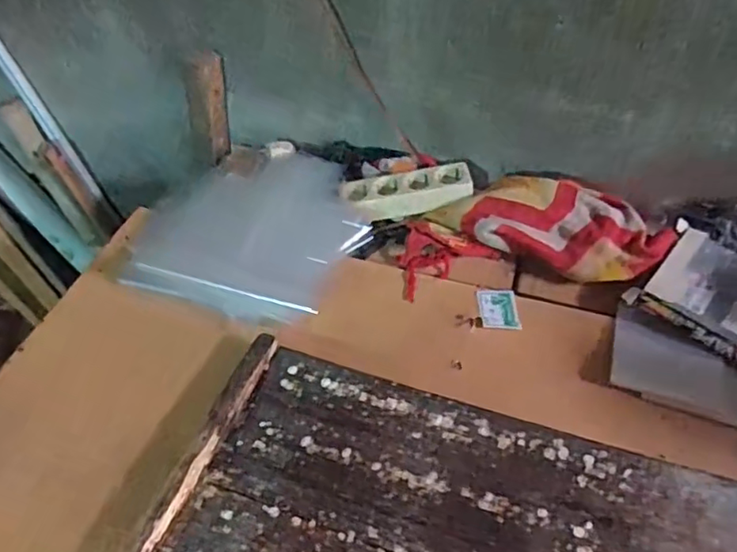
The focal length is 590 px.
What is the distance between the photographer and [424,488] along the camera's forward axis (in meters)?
0.571

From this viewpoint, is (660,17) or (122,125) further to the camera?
(122,125)

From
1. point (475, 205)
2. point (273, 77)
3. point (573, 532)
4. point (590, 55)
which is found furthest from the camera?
point (273, 77)

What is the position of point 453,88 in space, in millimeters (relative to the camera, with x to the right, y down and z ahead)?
(112, -249, 795)

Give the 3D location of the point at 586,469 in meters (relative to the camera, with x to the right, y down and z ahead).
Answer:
(0.207, 0.185, 0.578)

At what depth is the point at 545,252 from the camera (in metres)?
0.762

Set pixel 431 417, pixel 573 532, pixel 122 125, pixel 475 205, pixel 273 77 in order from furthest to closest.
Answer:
pixel 122 125 > pixel 273 77 > pixel 475 205 > pixel 431 417 > pixel 573 532

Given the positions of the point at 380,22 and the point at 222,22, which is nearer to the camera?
the point at 380,22

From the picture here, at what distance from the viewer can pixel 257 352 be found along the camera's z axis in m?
0.662

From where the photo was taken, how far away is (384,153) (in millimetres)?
949

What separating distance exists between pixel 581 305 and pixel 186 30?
2.227 feet

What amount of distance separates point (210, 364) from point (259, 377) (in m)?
0.078

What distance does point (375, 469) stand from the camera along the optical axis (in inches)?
23.03

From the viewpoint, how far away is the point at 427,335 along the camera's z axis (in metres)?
0.726

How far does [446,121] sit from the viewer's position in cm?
83.4

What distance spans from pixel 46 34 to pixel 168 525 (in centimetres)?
87.7

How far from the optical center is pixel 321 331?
28.09 inches

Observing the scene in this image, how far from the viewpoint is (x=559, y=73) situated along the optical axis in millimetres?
743

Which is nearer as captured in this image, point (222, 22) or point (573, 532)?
point (573, 532)

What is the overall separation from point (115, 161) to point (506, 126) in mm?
813

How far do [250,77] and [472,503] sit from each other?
2.242 feet

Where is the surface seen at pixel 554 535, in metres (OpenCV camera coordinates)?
(0.165, 0.232, 0.539)

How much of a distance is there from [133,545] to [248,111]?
0.671 meters
